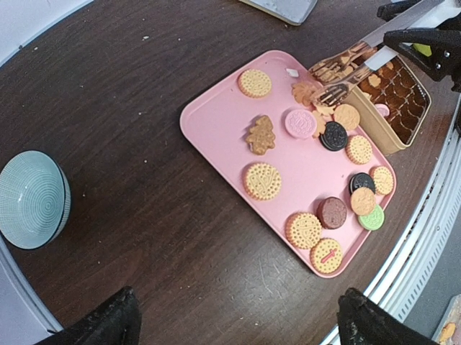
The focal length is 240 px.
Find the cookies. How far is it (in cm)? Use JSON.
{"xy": [261, 180], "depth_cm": 30.1}
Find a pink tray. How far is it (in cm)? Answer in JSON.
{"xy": [216, 122], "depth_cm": 31.4}
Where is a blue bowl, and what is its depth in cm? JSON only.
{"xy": [32, 198], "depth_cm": 22.5}
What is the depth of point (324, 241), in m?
0.304
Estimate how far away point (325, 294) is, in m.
0.300
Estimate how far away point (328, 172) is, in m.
0.332
